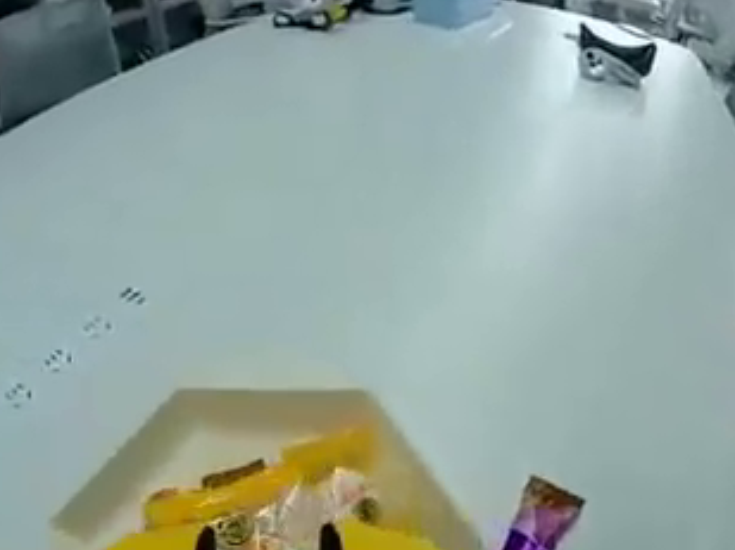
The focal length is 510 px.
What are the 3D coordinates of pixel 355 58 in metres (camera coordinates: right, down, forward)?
(-0.008, -0.395, 0.863)

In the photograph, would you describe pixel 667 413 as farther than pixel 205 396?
Yes

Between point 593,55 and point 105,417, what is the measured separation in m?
0.97

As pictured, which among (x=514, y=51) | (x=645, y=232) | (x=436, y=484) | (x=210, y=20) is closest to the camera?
(x=436, y=484)

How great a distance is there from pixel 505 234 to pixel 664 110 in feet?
1.92

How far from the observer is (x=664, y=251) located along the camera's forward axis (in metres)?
0.44

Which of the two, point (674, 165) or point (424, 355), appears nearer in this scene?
point (424, 355)

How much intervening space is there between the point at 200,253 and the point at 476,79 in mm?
576

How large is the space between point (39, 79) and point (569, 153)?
1589 millimetres

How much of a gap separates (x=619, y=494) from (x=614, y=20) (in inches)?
126.16

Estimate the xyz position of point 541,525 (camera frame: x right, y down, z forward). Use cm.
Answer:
(9.7, 12.6, 22.9)

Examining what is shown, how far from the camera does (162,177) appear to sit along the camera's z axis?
52.5cm

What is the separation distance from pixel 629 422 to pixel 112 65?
67.72 inches

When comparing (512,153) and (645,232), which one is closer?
(645,232)

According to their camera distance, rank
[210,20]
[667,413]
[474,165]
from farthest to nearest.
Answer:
[210,20] → [474,165] → [667,413]

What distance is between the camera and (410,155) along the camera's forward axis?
55.5 cm

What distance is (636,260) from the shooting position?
1.392 feet

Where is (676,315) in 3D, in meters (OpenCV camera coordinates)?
(0.269, 0.029, 0.371)

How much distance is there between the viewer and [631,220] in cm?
47.5

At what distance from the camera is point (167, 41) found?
2.04m

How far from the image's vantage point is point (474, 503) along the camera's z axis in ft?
0.84

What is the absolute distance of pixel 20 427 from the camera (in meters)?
0.27

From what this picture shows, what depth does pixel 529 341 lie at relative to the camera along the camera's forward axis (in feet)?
1.14
